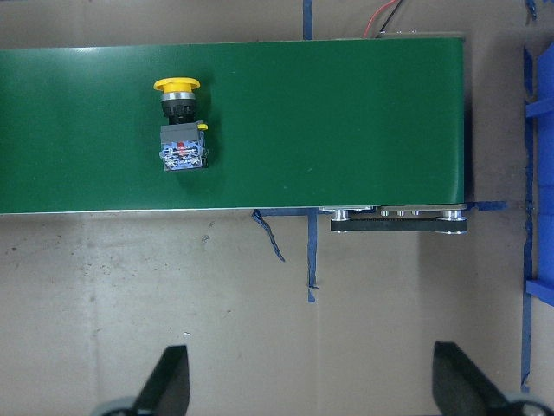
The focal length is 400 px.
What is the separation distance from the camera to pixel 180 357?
135 millimetres

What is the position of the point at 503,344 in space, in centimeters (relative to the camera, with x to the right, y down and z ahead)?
(25.1, 15.3, 44.9)

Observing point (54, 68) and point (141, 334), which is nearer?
point (54, 68)

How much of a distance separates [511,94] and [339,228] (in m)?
0.241

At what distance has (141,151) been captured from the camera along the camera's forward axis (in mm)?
370

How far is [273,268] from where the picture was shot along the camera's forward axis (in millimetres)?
445

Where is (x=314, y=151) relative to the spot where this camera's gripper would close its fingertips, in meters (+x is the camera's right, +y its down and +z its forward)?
(0.021, -0.110, 0.209)

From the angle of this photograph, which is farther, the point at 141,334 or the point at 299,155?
the point at 141,334

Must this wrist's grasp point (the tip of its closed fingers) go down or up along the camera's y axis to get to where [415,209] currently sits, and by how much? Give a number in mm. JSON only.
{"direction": "up", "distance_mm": 56}

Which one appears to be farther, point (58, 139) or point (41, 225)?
point (41, 225)

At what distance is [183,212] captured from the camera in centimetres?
44.2

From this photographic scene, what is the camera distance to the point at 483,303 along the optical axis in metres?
0.446

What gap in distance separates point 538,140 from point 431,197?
16.7cm

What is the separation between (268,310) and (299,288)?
4.3 centimetres

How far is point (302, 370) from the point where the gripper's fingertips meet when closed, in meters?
0.317

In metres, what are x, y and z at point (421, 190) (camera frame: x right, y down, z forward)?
(0.131, -0.016, 0.369)

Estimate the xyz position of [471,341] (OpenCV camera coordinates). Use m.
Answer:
(0.215, 0.149, 0.449)

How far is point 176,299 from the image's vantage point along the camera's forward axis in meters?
0.448

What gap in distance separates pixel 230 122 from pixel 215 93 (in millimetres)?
30

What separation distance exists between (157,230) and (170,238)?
1.7 centimetres

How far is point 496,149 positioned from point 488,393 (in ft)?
1.274

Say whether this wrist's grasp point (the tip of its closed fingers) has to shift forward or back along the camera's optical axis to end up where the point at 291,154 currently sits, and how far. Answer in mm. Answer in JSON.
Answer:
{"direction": "forward", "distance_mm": 209}

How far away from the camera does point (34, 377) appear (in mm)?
453

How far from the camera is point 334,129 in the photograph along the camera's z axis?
0.368 meters

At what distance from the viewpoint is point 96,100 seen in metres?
0.367
